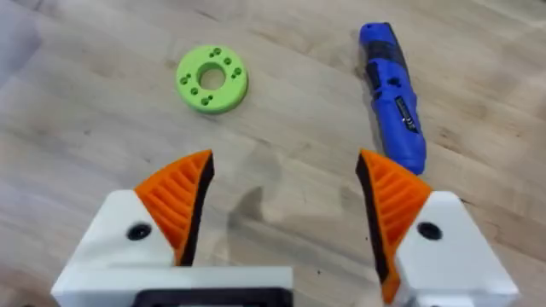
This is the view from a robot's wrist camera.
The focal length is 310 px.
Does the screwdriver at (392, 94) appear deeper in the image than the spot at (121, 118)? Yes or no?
no
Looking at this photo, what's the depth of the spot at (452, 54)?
around 42.6 cm
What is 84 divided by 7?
It is 12.
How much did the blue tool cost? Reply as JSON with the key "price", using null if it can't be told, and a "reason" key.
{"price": null, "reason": "The photo does not show what the tool cost."}
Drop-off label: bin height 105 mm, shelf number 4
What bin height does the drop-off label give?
The label gives a bin height of 105 mm.
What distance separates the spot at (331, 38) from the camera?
around 42.5 cm
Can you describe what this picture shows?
A gripper with two orange-and-white fingers is held over a light wooden surface with a green ring-shaped disc with holes and a blue handheld tool on it.
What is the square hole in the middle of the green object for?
The hole in the middle of the green object is round, not square, and its purpose isn't shown.
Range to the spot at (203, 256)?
around 44.7 cm
